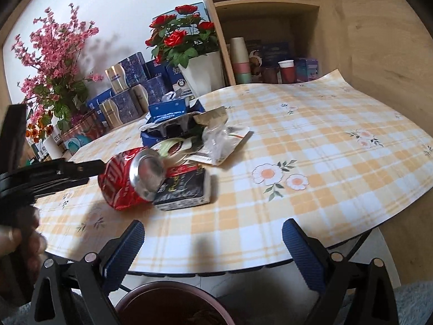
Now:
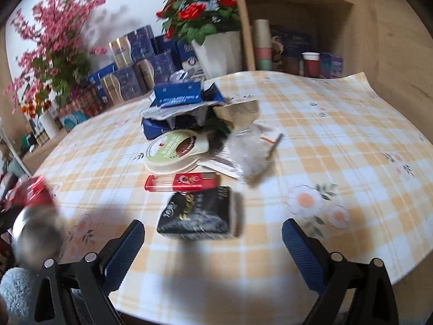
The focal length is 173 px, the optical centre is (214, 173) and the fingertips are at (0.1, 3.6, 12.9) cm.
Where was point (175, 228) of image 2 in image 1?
[166, 199]
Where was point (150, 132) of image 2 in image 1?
[147, 143]
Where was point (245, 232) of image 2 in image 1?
[218, 199]
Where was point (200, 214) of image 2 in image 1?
[183, 185]
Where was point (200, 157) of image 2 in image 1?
[186, 155]
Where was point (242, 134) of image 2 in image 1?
[212, 130]
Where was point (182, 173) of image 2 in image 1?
[173, 167]
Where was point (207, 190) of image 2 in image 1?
[189, 171]
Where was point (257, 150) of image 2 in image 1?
[224, 140]
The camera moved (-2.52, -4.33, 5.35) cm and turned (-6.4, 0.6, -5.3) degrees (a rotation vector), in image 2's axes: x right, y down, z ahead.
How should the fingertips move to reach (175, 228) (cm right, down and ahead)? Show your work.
Same point in image 1: (166, 199)
Lens distortion: small
Corrected for the turn = (166, 199) rotated by (6.4, -0.6, 5.3) degrees = (163, 175)
Shift in y = 175 - 228 = -53 px
Pixels from centre = 175 - 173 = 2 px
Depth = (focal length * move down - pixels from centre * move ahead) / shift = (173 * (-4.33) - 2 * 5.35) / (-53) = (-749.09 - 10.7) / (-53) = -759.79 / (-53) = 14.3 cm
Right of the camera: about -3.4 cm
Down from the camera: about 4.8 cm
From the fingertips = (right, down, depth) - fingertips = (-3.4, 4.8, 14.3) - (0.1, 3.6, 12.9) = (-3.5, 1.2, 1.4) cm
Would the fingertips close on that exact spot? maybe
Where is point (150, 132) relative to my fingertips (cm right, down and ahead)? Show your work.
Same point in image 1: (147, 143)
Lens distortion: small
Corrected for the turn = (147, 143) rotated by (6.4, -0.6, 5.3) degrees = (147, 116)
Shift in y = 116 - 132 = -16 px
Pixels from centre = 116 - 173 = -57 px
Depth = (focal length * move down - pixels from centre * move ahead) / shift = (173 * (-4.33) - (-57) * 5.35) / (-16) = (-749.09 - (-304.95)) / (-16) = -444.14 / (-16) = 27.8 cm
Right of the camera: about -11.1 cm
Down from the camera: about -7.1 cm
From the fingertips = (right, down, depth) - fingertips = (-11.1, -7.1, 27.8) - (0.1, 3.6, 12.9) = (-11.2, -10.7, 14.9) cm
Would the fingertips close on that exact spot? no
